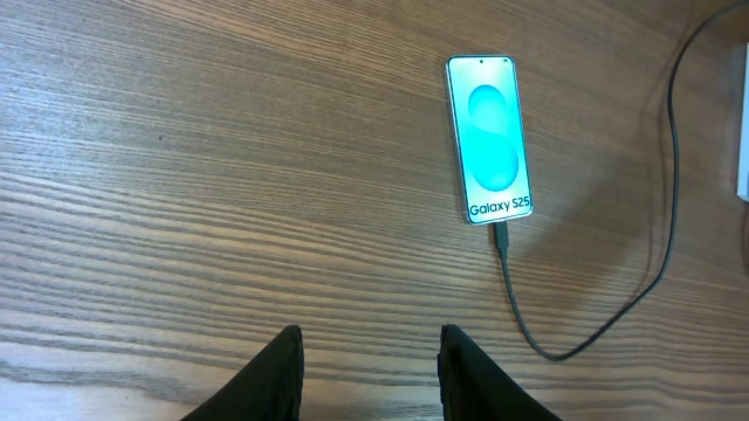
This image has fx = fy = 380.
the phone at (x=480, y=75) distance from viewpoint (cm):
33.0
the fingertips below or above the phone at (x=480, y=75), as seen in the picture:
below
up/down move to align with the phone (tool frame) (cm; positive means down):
-3.4
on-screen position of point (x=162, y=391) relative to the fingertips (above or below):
below
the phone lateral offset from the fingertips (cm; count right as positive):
9.2
